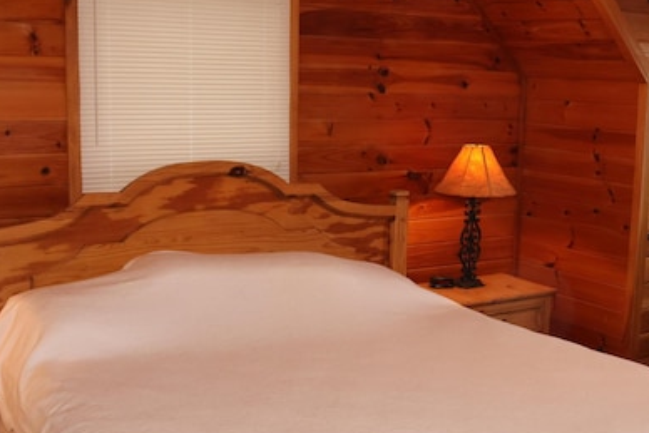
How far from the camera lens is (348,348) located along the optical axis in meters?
2.92

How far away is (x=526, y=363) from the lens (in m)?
2.78

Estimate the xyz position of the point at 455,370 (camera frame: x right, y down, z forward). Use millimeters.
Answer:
(382, 448, 2715)

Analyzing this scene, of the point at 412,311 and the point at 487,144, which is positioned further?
the point at 487,144

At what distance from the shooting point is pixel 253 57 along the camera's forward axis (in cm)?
369

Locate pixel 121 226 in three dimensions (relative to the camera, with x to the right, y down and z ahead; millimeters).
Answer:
(-718, 36, 3337)

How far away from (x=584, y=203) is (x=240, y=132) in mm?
1624

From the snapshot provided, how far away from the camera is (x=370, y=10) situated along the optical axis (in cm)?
395

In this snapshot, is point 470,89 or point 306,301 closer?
point 306,301

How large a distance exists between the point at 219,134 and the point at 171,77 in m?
0.29

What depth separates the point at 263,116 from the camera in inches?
147

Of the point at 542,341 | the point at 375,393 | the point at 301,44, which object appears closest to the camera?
the point at 375,393

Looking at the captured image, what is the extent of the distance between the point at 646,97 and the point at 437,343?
1631mm

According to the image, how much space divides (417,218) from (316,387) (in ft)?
5.82

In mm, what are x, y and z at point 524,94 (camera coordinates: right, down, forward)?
(951, -580, 4480)

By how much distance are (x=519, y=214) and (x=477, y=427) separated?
2.42m

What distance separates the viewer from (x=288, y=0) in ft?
12.2

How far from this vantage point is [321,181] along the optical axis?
12.9 feet

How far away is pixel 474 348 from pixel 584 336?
1563 millimetres

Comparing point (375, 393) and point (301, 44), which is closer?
point (375, 393)

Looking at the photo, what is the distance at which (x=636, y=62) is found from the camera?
3.84m

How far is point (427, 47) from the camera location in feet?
13.6

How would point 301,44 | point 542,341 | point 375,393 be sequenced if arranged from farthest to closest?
point 301,44 → point 542,341 → point 375,393
